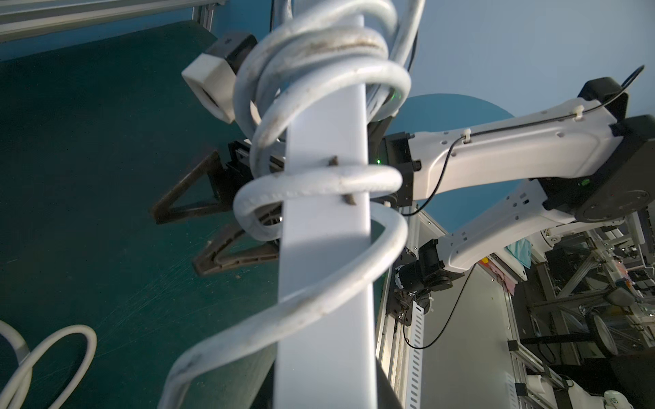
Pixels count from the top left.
[request] Which one is closer to the lens, pixel x=525, y=158 or pixel x=546, y=186, in this image?
Options: pixel x=525, y=158 | pixel x=546, y=186
[reply] pixel x=525, y=158
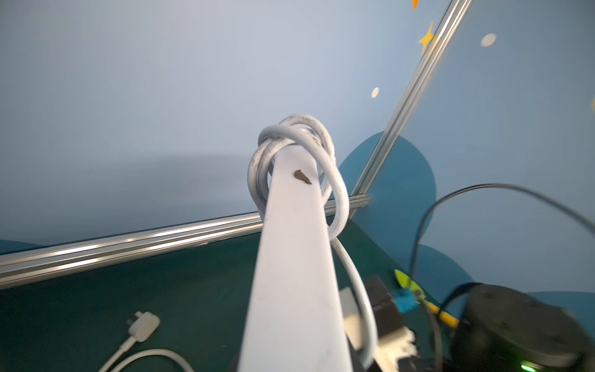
[request] Which one is closer to the lens, pixel x=463, y=13 or pixel x=48, y=119, in this image?
Options: pixel x=48, y=119 | pixel x=463, y=13
[reply] pixel x=48, y=119
